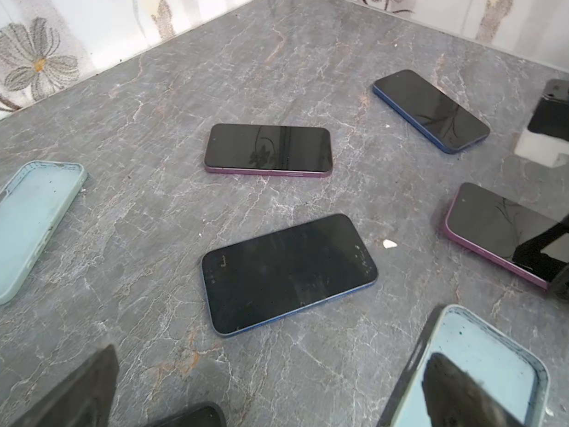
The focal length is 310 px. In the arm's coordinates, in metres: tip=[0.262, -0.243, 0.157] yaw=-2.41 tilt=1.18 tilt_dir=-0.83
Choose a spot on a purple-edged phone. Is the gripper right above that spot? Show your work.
Purple-edged phone: at (245, 149)
Where the gripper would land: (272, 424)
Offset right in the picture ~ -0.027 m
Offset up in the picture ~ 0.243 m
Picture right, in the arm's axes = (cos(yaw), sin(yaw)) = (cos(-2.41), sin(-2.41)) = (-0.744, -0.668)
Picture up, in the arm's axes = (-sin(yaw), cos(yaw)) = (0.668, -0.744)
Move = offset right * picture right + offset up * picture up = -0.027 * (-0.744, -0.668) + 0.243 * (0.668, -0.744) = (0.182, -0.163) m
Goal = tip + move = (0.262, -0.243) + (0.182, -0.163) = (0.444, -0.406) m
Distance to move = sqrt(0.182**2 + (-0.163)**2) = 0.244 m
Lined up (within 0.02 m)? 0.244 >= 0.02, so no
